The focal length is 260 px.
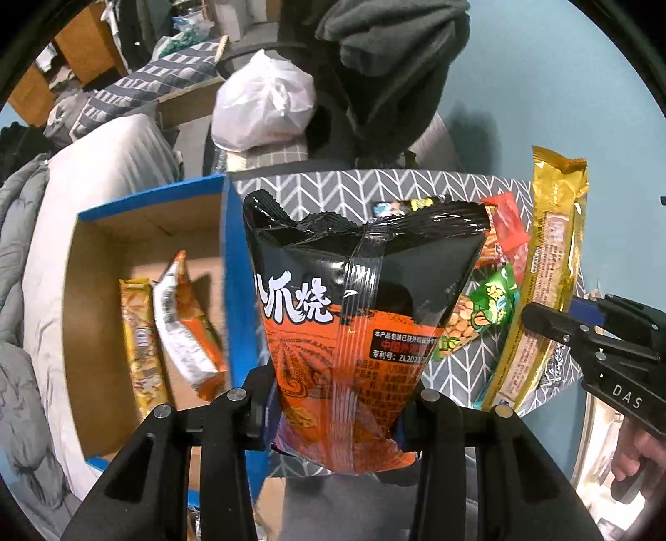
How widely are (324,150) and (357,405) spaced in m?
0.607

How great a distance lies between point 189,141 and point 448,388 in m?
1.526

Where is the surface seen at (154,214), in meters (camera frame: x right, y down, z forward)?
(-0.194, -0.073, 0.222)

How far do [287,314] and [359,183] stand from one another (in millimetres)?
279

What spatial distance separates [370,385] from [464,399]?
275mm

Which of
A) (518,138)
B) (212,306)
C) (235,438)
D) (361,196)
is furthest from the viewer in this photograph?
(518,138)

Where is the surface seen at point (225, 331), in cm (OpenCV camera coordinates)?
(-7.4, 3.5, 16.4)

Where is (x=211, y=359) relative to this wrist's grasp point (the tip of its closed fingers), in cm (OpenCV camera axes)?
(-10.9, 3.6, 7.5)

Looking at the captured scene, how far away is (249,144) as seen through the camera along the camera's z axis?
18.91 inches

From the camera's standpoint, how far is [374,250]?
69mm

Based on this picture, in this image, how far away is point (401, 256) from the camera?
0.067 metres

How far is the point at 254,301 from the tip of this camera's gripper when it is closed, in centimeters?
17.6

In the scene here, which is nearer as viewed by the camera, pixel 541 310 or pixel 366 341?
pixel 366 341

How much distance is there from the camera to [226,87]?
41.9 cm

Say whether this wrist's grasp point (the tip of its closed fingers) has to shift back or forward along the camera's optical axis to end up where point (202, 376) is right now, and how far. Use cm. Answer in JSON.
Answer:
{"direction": "forward", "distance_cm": 7.6}

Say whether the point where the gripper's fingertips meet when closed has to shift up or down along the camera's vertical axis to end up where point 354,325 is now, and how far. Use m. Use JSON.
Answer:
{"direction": "up", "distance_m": 0.022}

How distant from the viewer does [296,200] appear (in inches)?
12.01

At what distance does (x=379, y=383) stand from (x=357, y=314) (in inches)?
0.90

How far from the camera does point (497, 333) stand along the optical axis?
28.6 centimetres

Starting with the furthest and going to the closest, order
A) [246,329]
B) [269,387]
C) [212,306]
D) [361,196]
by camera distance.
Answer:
[361,196]
[212,306]
[246,329]
[269,387]

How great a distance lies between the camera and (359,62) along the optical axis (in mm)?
333

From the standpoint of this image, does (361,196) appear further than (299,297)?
Yes

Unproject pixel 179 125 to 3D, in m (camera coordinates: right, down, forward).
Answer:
(-0.907, -0.926, 1.096)

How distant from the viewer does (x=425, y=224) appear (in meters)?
0.070

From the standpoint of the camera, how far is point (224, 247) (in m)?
0.175

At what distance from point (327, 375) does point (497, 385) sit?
159 mm
